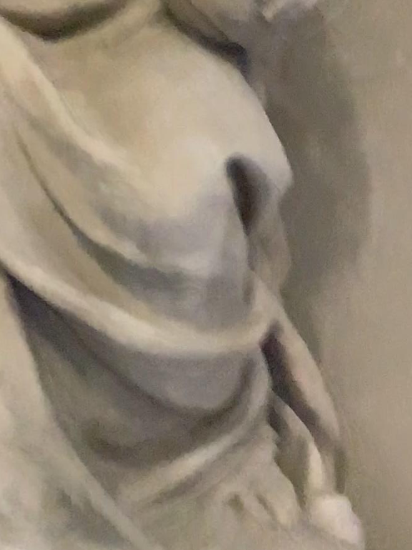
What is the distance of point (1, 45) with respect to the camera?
6.39ft

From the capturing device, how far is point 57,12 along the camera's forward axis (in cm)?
210

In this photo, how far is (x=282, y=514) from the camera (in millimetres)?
2313

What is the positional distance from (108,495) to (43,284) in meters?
0.52

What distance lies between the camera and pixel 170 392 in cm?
213

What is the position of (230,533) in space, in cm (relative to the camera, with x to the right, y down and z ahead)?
(5, 55, 220)

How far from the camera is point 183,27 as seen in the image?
2.07m

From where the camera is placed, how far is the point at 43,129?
6.16 feet

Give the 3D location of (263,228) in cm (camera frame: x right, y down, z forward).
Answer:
(14, -11, 236)

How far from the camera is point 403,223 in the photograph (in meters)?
2.84

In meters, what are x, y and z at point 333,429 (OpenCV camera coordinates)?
(0.35, 0.42, 2.72)

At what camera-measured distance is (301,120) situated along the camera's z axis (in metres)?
2.98

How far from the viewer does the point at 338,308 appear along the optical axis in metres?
2.92
